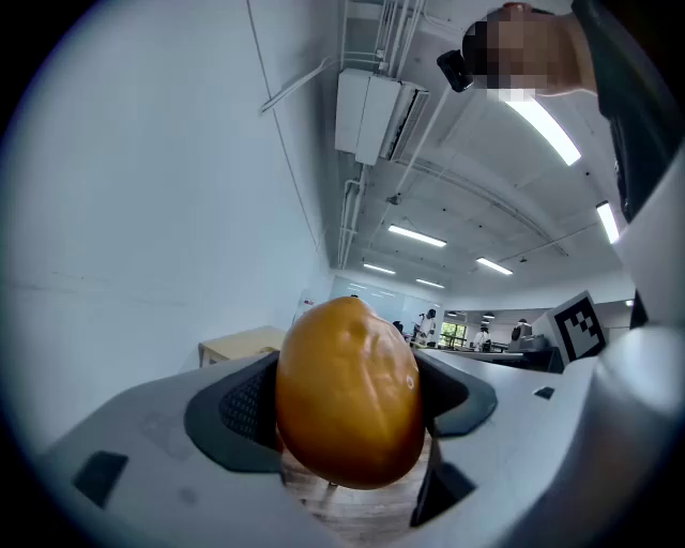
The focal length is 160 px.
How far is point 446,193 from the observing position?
7.758ft

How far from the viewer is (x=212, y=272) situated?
2.278 feet

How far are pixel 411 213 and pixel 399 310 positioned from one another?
11.006 feet

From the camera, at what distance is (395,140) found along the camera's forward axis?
1.287m

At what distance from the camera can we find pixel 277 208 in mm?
1176

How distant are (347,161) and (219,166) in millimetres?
2284

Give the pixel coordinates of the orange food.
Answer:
[349, 396]

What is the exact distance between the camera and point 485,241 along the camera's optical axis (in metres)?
3.117

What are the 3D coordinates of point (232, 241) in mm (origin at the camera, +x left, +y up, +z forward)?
(622, 181, 795)

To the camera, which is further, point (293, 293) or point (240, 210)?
point (293, 293)

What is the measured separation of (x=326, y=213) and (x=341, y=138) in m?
1.641

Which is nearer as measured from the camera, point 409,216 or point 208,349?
point 208,349

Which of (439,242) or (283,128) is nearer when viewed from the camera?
(283,128)

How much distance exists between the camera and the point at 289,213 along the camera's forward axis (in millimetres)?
1426

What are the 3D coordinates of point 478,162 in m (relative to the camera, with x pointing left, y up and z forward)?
(-1.779, 1.469, 1.493)

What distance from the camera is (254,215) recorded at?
915mm

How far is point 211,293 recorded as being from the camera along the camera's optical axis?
0.717m

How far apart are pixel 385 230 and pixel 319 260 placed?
2.107 m
